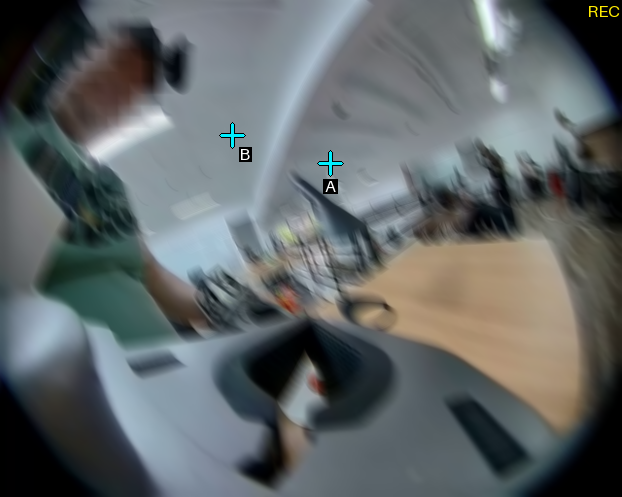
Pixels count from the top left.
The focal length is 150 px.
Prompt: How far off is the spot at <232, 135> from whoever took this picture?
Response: About 8.8 ft.

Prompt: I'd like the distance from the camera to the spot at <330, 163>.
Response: About 19.7 ft.

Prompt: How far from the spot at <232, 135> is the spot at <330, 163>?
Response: About 14.3 ft.

